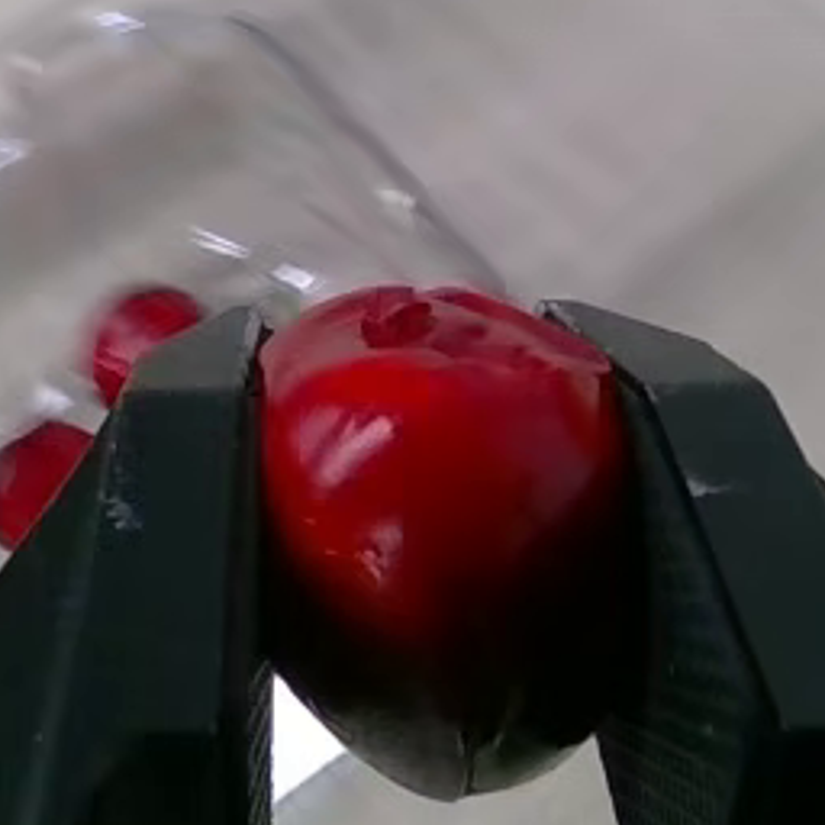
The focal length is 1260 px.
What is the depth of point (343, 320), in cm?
8.5
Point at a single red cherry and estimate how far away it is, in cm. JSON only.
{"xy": [430, 514], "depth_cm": 7.0}
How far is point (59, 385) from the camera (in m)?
0.30
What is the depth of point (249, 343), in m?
0.09
